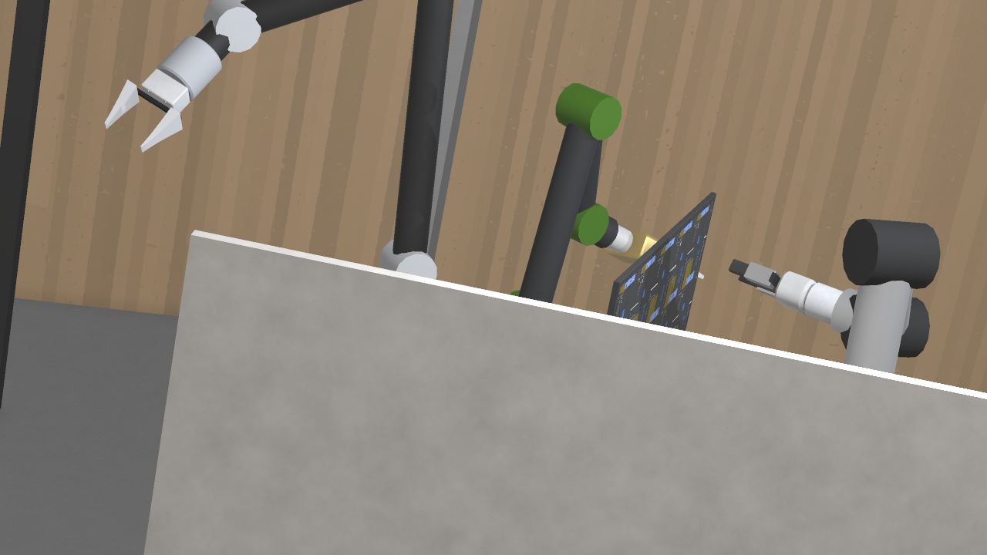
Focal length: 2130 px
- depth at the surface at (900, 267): 2.80 meters
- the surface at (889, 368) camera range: 2.85 meters
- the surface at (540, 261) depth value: 3.31 meters
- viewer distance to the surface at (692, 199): 6.29 meters
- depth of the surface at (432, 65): 3.36 meters
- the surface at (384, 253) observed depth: 3.51 meters
